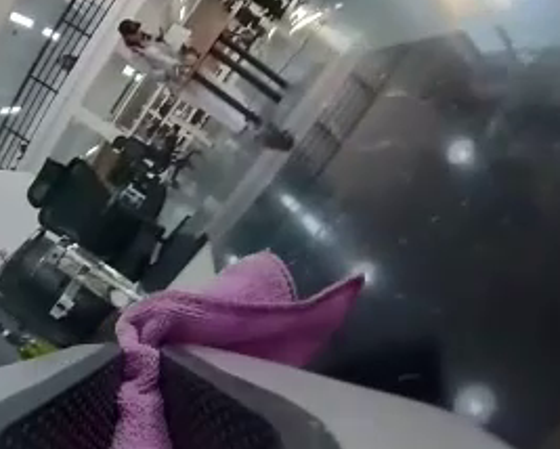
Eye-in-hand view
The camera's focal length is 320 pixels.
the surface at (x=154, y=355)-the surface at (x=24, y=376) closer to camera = surface at (x=24, y=376)
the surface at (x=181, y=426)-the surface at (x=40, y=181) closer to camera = surface at (x=181, y=426)
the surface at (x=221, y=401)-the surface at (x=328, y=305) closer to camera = surface at (x=221, y=401)
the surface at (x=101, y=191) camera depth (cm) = 153
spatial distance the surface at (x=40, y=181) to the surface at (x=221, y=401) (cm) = 197
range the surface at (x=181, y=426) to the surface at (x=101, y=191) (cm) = 173
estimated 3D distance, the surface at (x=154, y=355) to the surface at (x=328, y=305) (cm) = 7
